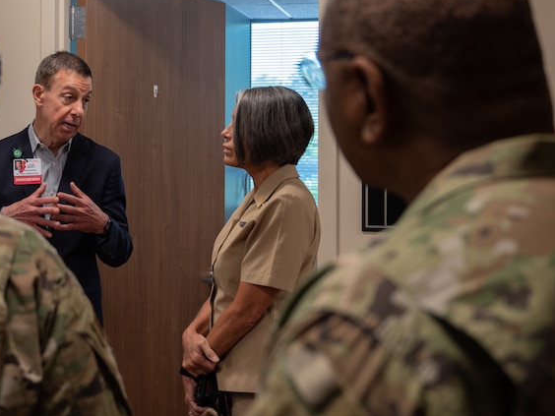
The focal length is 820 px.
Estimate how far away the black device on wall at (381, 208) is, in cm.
285.7
